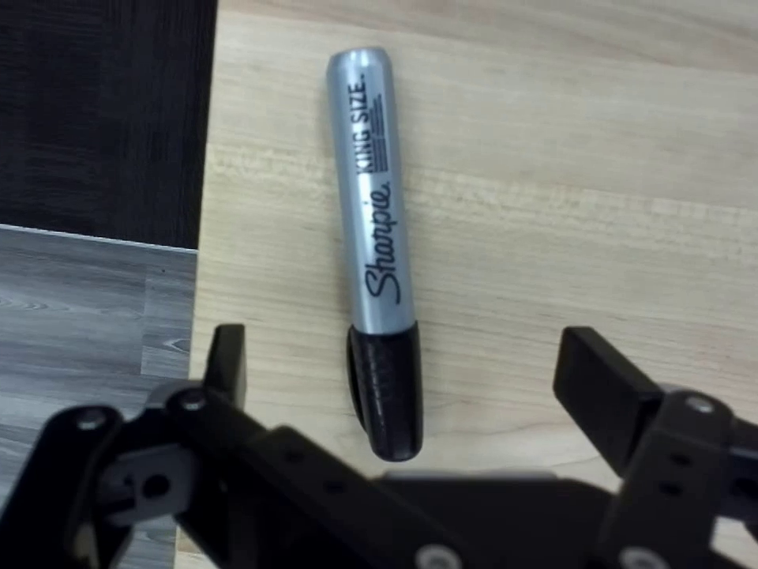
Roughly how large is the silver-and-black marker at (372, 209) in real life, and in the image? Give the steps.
Actual size ~ 13.7 cm
Edges: (361, 48), (391, 460)
Size in the image = sqrt((391 - 361)**2 + (460 - 48)**2) = 413 px
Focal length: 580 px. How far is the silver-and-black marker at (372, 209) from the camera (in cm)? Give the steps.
Distance from the camera = focal length * actual size / size in the image = 580 * 13.7 / 413 = 19.2 cm
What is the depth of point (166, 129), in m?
0.994
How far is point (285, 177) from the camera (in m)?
0.201
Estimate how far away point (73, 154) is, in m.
1.013
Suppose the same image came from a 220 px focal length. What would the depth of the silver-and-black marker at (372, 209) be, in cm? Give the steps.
Distance from the camera = focal length * actual size / size in the image = 220 * 13.7 / 413 = 7.3 cm
